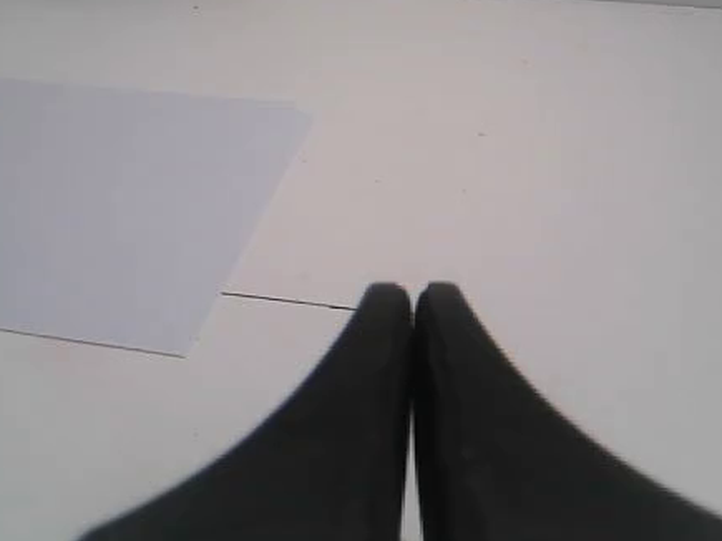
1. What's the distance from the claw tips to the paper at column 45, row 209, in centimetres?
35.7 centimetres
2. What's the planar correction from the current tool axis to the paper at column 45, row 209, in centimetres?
left by 18.2 centimetres / down by 10.2 centimetres
